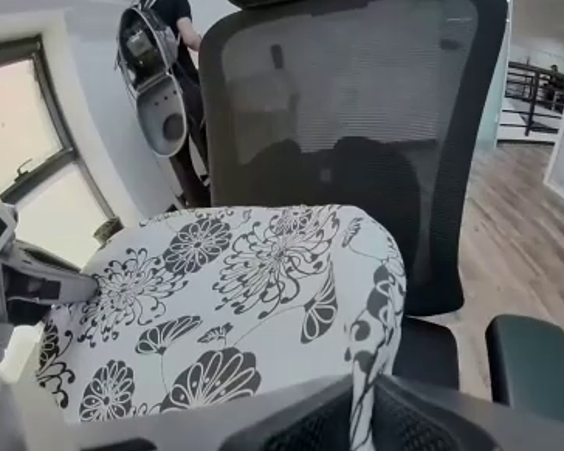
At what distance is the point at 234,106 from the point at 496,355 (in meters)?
0.491

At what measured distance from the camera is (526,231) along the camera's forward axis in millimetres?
824

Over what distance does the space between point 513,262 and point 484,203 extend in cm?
55.0

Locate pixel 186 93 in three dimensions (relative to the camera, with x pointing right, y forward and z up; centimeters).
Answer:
(-56.5, 131.0, 73.2)

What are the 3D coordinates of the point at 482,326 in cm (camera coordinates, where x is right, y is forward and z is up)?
(71.7, 59.0, -36.5)

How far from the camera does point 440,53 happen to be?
22.5 cm

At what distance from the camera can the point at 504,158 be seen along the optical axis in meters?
1.524

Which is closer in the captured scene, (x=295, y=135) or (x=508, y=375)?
(x=508, y=375)

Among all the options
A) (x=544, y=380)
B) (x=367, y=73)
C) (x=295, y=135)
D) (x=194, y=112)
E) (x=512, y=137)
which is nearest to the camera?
(x=544, y=380)

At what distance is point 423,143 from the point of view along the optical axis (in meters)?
0.259

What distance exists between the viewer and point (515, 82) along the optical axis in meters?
1.641

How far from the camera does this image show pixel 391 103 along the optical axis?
275mm

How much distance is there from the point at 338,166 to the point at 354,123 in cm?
6.5

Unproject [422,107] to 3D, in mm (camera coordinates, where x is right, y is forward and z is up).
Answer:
(166, 252, 160)

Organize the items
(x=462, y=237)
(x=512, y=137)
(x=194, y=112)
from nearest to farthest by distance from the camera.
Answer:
(x=462, y=237) → (x=194, y=112) → (x=512, y=137)

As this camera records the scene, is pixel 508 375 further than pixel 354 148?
No

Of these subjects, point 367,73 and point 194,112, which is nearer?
point 367,73

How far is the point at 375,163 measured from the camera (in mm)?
301

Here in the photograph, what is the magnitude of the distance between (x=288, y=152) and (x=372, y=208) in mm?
156

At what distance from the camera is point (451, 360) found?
0.242 metres

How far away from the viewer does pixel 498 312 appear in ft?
1.954

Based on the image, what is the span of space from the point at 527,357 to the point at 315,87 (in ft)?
1.319

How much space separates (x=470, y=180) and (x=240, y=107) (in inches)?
68.89
